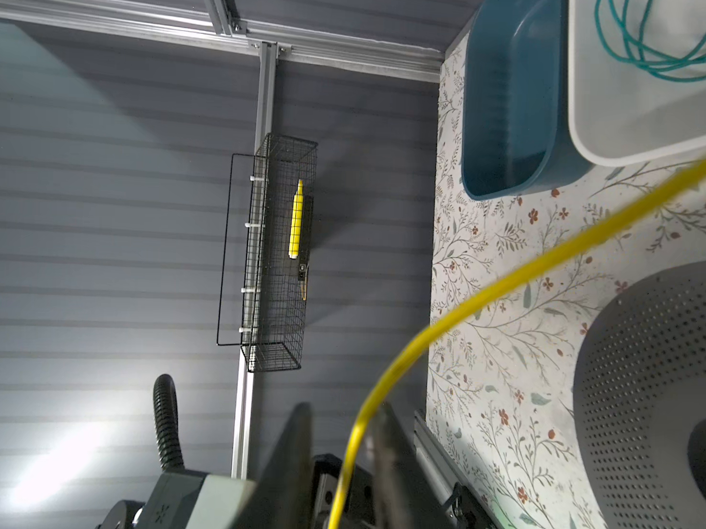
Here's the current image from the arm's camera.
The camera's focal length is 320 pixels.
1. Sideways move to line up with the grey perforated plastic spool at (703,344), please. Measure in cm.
19.4 centimeters right
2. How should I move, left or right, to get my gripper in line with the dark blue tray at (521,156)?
right
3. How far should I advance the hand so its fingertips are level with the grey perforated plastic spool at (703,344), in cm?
6.6 centimeters
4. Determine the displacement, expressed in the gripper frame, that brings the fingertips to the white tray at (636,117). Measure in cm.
24.2 centimeters right, 5.1 centimeters up, 21.1 centimeters forward
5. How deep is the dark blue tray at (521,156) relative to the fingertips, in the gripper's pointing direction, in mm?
352 millimeters
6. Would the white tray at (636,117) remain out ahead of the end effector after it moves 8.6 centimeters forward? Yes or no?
yes
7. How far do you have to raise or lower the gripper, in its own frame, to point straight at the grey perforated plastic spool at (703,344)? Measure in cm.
3.8 centimeters down
